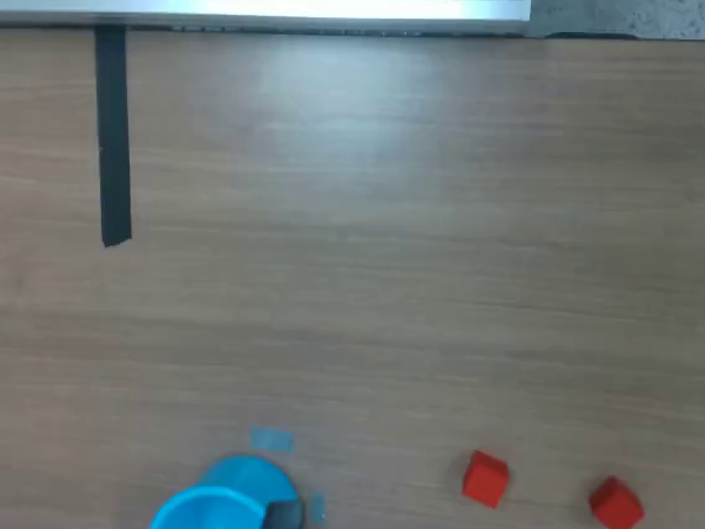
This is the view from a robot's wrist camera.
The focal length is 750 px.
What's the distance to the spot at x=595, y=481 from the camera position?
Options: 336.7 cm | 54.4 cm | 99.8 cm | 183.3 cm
54.4 cm
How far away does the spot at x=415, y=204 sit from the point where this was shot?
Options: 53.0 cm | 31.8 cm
53.0 cm
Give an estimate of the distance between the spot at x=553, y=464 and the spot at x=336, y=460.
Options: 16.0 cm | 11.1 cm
16.0 cm
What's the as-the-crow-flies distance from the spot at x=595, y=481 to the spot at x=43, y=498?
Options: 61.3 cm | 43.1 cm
43.1 cm
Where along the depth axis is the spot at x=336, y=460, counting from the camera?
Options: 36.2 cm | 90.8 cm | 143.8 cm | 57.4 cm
57.4 cm
